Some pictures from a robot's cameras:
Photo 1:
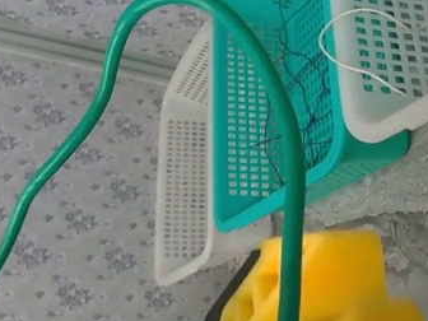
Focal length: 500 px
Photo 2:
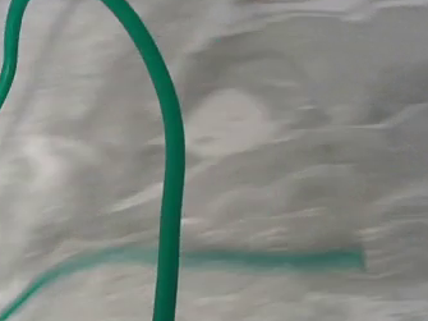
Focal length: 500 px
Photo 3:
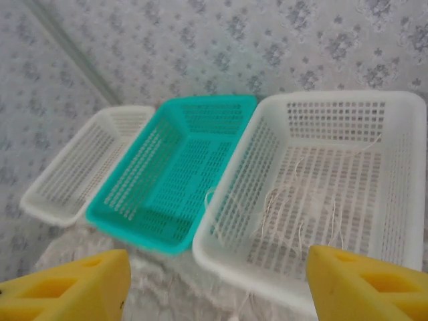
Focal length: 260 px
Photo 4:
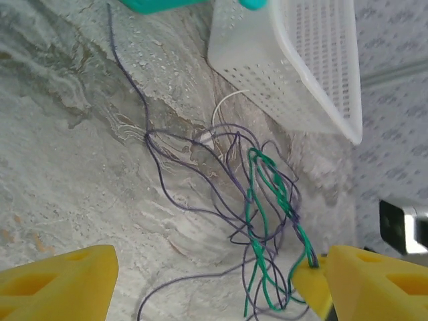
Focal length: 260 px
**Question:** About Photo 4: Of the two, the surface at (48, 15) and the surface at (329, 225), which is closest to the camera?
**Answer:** surface at (48, 15)

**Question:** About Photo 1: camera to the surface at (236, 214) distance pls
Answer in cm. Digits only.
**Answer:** 58.8

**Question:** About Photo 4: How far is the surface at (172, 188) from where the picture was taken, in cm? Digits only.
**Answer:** 23.1

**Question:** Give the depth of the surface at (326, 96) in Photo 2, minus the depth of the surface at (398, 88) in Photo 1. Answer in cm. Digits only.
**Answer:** -23.3

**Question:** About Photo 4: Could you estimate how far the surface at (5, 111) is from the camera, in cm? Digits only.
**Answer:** 14.6

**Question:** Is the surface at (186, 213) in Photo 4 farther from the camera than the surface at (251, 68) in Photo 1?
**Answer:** No.

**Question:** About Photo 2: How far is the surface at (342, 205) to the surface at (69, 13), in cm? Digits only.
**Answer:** 10.8

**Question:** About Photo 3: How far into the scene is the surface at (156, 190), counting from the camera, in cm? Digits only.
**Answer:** 62.1

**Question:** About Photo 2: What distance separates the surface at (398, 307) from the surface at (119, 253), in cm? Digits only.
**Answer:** 8.7

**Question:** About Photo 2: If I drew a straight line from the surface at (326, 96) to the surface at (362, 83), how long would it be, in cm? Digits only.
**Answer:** 1.0

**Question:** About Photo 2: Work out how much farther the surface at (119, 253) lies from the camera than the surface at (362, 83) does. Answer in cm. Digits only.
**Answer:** 3.1

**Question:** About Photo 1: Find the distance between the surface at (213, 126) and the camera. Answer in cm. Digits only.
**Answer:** 63.1

